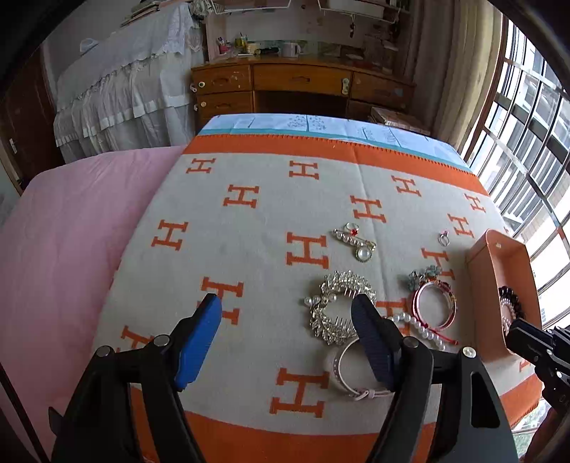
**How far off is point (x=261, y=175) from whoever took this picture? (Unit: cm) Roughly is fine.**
Around 32 centimeters.

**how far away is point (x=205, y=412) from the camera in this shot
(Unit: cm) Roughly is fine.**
I'd estimate 14 centimeters.

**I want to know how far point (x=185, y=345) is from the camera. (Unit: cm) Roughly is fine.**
About 7 centimeters from the camera.

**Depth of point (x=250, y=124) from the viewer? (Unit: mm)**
Roughly 440 millimeters from the viewpoint.

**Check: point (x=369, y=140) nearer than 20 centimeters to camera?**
no

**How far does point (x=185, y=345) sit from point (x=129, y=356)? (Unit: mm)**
My estimate is 28 millimeters.

